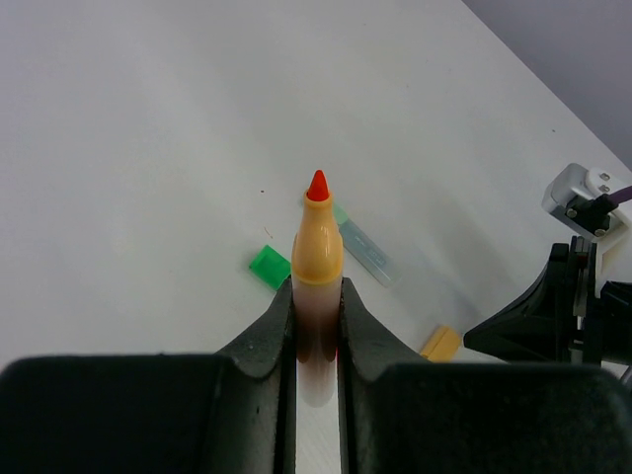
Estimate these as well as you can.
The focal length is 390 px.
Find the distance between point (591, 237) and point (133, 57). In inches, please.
My estimate is 17.6 inches.

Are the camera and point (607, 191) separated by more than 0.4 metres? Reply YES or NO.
NO

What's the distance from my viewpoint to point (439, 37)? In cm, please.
Looks like 62.3 centimetres.

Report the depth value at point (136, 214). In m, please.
Close to 0.323 metres.

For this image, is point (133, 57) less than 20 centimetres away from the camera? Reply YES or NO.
NO

